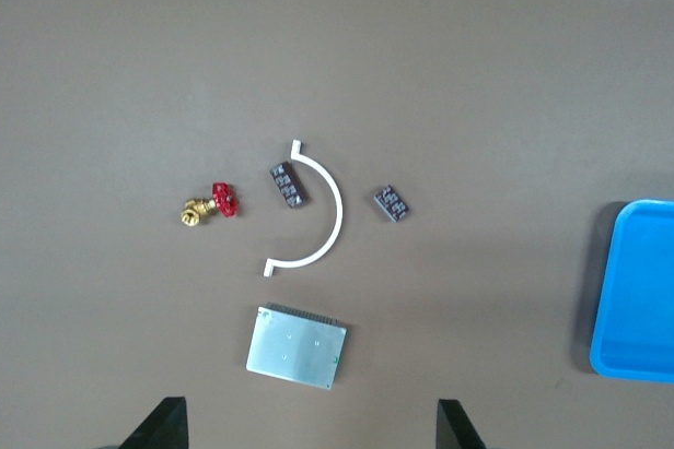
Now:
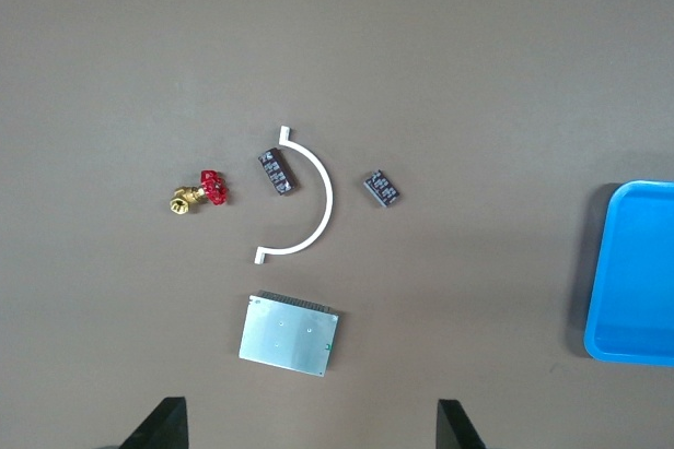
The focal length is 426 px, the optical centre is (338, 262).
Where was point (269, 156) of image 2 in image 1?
[281, 170]
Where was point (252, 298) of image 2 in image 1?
[260, 310]
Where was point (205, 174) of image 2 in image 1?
[216, 186]
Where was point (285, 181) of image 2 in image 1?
[295, 195]
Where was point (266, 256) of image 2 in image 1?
[275, 268]
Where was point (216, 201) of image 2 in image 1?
[226, 213]
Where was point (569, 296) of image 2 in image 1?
[575, 312]
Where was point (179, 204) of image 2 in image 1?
[190, 216]
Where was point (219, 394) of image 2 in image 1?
[225, 406]
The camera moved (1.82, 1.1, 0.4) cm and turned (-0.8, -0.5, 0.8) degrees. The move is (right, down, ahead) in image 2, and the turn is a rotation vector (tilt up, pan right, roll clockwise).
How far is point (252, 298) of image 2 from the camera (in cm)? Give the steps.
In image 1: (260, 310)
Lens distortion: small
With the camera's turn undone = (260, 310) rotated by (0.8, 0.5, -0.8) degrees = (265, 305)
Shift in x = 265 - 252 = 13 px
Pixels from centre = 265 - 338 = -73 px
Depth = (focal length × move right - pixels from centre × move ahead) / shift = (426 × 1.82 - (-73) × 0.4) / 13 = (775.32 - (-29.2)) / 13 = 804.52 / 13 = 61.9 cm
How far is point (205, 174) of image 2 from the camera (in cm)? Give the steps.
In image 1: (216, 186)
Lens distortion: small
With the camera's turn undone = (216, 186) rotated by (0.8, 0.5, -0.8) degrees = (219, 182)
Shift in x = 219 - 205 = 14 px
Pixels from centre = 219 - 338 = -119 px
Depth = (focal length × move right - pixels from centre × move ahead) / shift = (426 × 1.82 - (-119) × 0.4) / 14 = (775.32 - (-47.6)) / 14 = 822.92 / 14 = 58.8 cm
